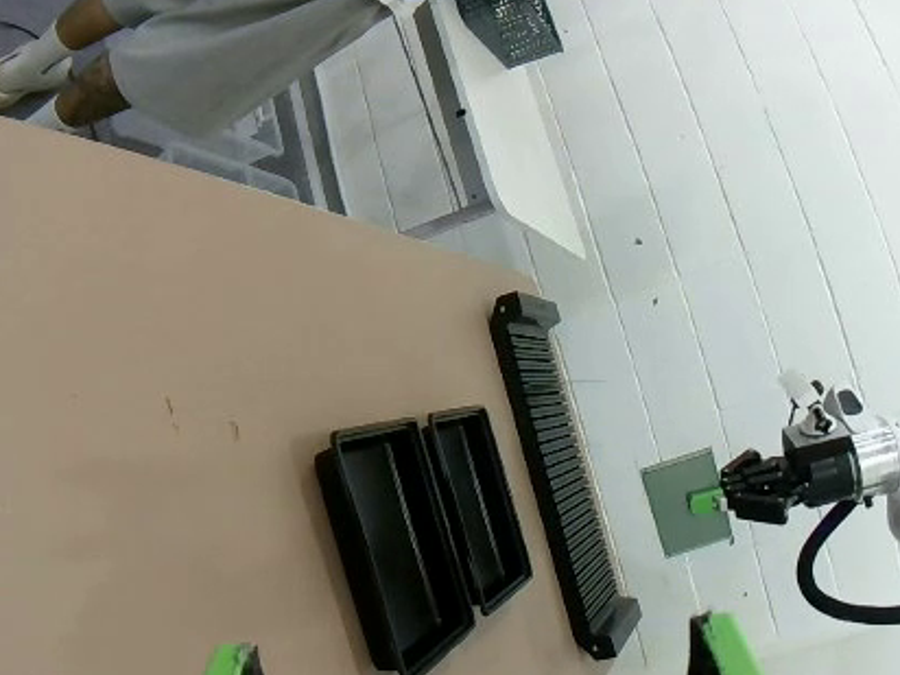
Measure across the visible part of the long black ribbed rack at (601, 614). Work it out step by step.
True span ≈ 47.9 cm
Edges: (516, 292), (615, 655)
Span in the image = √((615 − 516)² + (655 − 292)²) = 376 px
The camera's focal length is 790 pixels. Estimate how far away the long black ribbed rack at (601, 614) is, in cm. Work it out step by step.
Distance from the camera = focal length × true span ÷ span in the image = 790 × 47.9 ÷ 376 = 100.6 cm
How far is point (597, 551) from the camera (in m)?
1.081
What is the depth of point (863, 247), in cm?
185.1
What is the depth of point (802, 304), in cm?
192.0
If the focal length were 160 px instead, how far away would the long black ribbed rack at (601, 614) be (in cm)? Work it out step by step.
Distance from the camera = focal length × true span ÷ span in the image = 160 × 47.9 ÷ 376 = 20.4 cm
